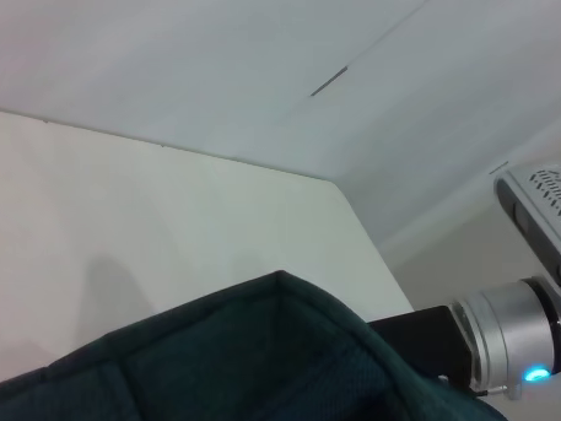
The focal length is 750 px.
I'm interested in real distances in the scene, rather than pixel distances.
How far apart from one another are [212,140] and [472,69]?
1.031 ft

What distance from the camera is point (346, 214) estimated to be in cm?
91.2

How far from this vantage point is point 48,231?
0.457 meters

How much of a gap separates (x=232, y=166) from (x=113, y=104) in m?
0.196

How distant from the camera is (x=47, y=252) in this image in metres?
0.446

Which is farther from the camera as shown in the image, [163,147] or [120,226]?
[163,147]

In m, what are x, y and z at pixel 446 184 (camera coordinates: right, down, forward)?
(0.261, -0.041, 1.172)

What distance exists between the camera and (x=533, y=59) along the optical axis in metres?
0.874

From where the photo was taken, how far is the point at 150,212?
559 mm

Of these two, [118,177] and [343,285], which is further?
[343,285]

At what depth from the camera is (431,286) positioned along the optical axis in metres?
1.457

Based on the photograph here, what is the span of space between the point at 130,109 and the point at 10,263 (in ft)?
0.596

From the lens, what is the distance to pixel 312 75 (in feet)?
2.130

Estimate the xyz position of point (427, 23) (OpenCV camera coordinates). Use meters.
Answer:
(0.130, -0.165, 0.664)

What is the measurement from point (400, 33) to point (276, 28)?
5.84 inches

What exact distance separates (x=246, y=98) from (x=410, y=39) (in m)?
0.165

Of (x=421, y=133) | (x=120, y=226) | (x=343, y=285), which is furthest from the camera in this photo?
(x=421, y=133)

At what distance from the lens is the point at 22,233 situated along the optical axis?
43.8cm

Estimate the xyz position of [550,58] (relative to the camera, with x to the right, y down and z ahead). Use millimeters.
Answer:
(323, -182, 897)

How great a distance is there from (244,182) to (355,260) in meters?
0.187

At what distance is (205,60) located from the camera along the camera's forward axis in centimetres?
54.9

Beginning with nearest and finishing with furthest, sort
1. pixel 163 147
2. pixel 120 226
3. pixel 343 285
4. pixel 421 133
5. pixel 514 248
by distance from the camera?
1. pixel 120 226
2. pixel 163 147
3. pixel 343 285
4. pixel 421 133
5. pixel 514 248

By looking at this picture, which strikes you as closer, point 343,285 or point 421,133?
point 343,285
